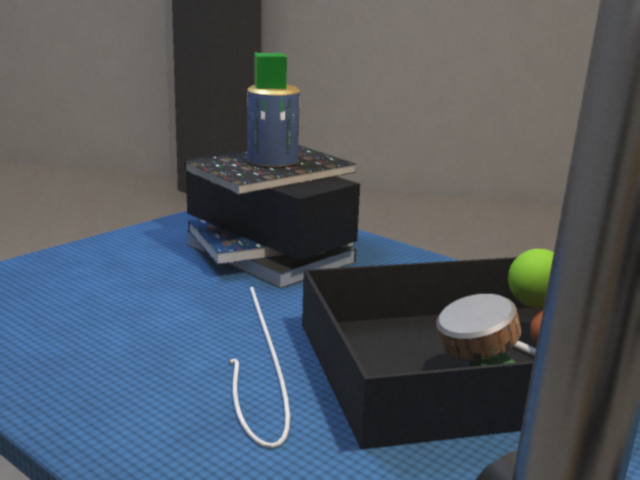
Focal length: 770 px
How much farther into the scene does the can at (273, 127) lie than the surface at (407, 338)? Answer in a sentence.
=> Depth difference is 15 centimetres.
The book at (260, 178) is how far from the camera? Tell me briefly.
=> 105 centimetres.
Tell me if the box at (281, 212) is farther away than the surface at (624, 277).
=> Yes.
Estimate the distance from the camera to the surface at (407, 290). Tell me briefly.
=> Maybe 97 centimetres.
